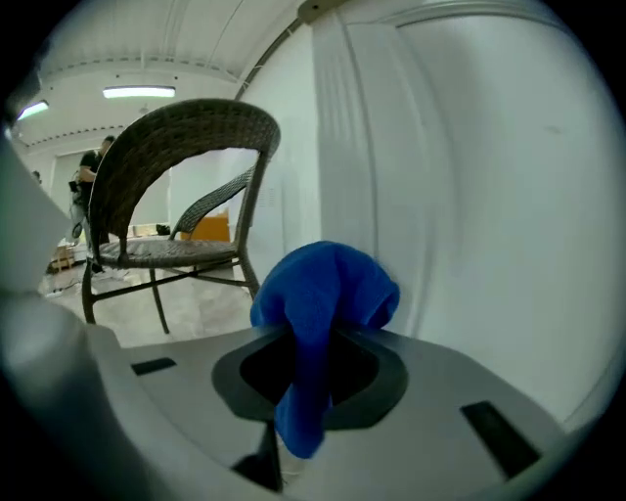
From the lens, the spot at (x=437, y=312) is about 7.5 cm away.
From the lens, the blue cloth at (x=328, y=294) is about 9.7 cm away.
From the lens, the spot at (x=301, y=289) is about 9.5 cm away.
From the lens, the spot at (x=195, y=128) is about 13.1 cm away.
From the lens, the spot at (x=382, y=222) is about 9.6 cm away.
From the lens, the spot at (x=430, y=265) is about 7.8 cm away.
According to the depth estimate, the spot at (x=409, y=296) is 8.9 cm from the camera.
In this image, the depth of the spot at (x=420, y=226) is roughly 8.0 cm.
